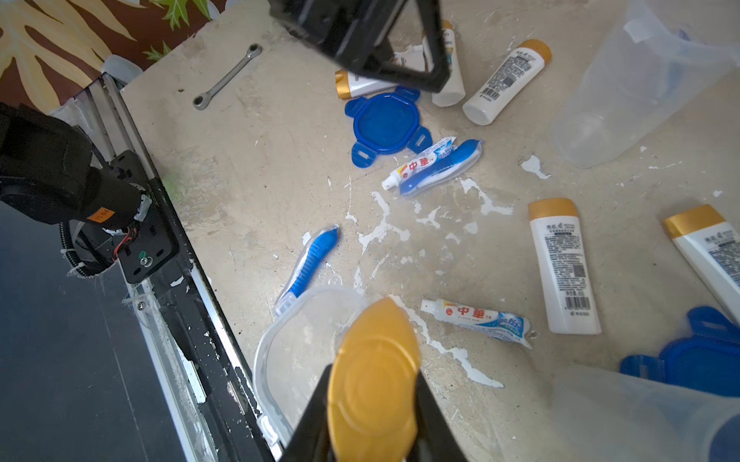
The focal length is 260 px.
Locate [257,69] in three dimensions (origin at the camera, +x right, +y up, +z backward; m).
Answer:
(-0.177, 0.241, -0.417)

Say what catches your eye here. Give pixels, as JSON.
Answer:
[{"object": "white gold-capped bottle", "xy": [374, 380]}]

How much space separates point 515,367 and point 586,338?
0.069 m

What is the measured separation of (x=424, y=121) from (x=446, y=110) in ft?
0.101

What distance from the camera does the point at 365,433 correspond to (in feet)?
0.207

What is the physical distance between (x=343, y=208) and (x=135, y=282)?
28.1cm

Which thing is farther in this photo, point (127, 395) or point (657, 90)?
point (127, 395)

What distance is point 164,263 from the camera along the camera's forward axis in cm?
33.8

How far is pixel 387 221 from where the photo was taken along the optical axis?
1.003 ft

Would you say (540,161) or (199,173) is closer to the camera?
(540,161)

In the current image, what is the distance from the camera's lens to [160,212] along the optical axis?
0.360 metres

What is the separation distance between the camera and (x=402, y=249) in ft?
0.960

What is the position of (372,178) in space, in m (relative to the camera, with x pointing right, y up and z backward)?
(0.006, 0.061, -0.325)

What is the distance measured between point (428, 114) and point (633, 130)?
198 mm

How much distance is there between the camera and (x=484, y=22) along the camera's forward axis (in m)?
0.365

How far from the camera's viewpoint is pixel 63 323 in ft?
1.105

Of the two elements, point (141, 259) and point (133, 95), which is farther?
point (133, 95)

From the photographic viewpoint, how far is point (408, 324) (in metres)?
0.080
